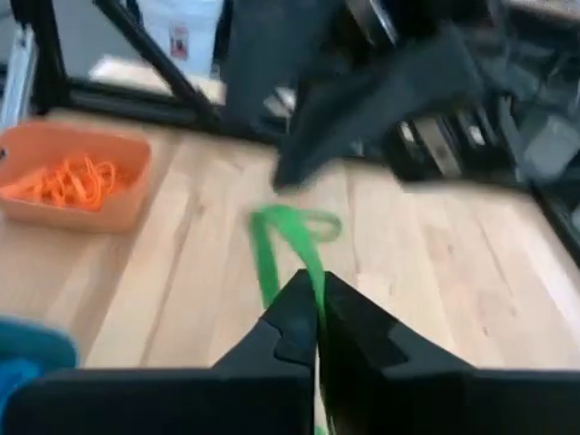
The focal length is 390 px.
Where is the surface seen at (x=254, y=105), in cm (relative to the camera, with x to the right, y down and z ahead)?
(-0.9, -2.9, 10.3)

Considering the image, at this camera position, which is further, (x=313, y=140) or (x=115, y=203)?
(x=115, y=203)

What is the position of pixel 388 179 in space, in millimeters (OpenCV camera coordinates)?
(143, -55, 575)

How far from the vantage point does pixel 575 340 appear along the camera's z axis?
16.62 inches

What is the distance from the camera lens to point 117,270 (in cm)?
37.0

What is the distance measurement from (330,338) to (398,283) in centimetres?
36.5

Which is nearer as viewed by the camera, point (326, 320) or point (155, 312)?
point (326, 320)

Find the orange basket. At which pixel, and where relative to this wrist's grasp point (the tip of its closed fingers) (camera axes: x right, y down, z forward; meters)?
[61, 181], offset (-0.245, -0.056, 0.289)

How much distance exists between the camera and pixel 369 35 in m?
0.147

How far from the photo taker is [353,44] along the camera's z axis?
0.158 metres

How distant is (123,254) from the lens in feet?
1.259

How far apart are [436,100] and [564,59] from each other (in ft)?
13.421

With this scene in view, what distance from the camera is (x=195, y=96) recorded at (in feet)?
1.723

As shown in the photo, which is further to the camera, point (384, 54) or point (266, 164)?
point (266, 164)

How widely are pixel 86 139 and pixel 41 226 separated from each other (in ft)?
0.340

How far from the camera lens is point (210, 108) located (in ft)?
1.779

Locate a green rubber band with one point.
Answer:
(303, 247)

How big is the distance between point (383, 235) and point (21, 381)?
384mm

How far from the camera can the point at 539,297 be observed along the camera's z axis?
457 mm
